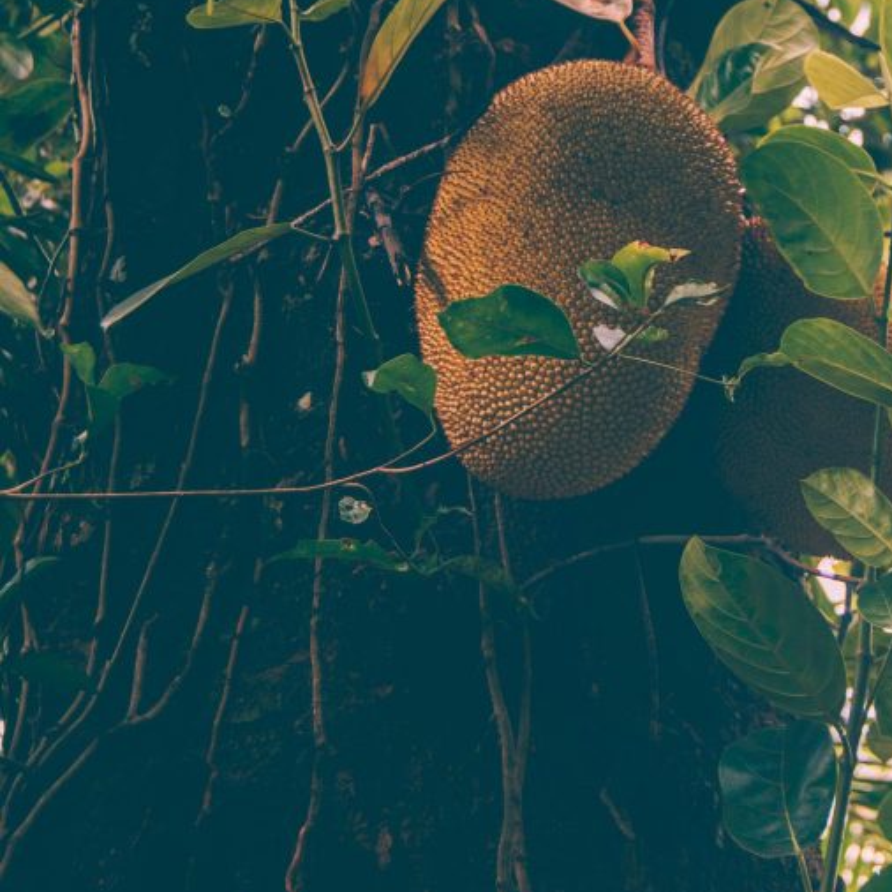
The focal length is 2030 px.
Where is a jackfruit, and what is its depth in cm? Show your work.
Pixel: (540, 235)
Endpoints: (529, 496), (616, 66)
Size in pixels = sqrt((616 - 529)**2 + (496 - 66)**2) = 439 px
Physical size ~ 31.4 cm
Depth = focal length * physical size / size in pixels = 2030 * 31.4 / 439 = 145.2 cm
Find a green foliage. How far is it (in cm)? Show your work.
Pixel: (764, 630)
Endpoints: (684, 547), (839, 709)
Size in pixels = sqrt((839 - 684)**2 + (709 - 547)**2) = 224 px
Physical size ~ 14.6 cm
Depth = focal length * physical size / size in pixels = 2030 * 14.6 / 224 = 132.3 cm
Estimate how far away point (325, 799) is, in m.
1.315
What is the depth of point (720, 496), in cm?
154.9
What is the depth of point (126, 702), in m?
1.411
